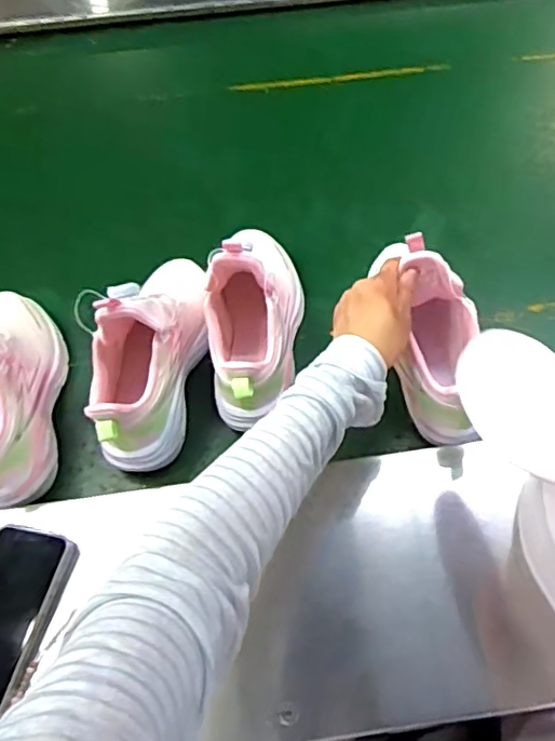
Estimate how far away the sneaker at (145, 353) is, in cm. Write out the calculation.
Edges: (162, 264), (146, 473)
Actual size parallel to the image plane: about 21.1 cm
Apparent size = sqrt((162 - 146)^2 + (473 - 264)^2) = 210 px
Focal length: about 610 px
Depth = focal length * actual size / apparent size = 610 * 21.1 / 210 = 61.3 cm
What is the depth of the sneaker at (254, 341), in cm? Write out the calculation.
Edges: (238, 231), (259, 420)
Actual size parallel to the image plane: about 20.0 cm
Apparent size = sqrt((259 - 238)^2 + (420 - 231)^2) = 190 px
Depth = focal length * actual size / apparent size = 610 * 20.0 / 190 = 64.2 cm
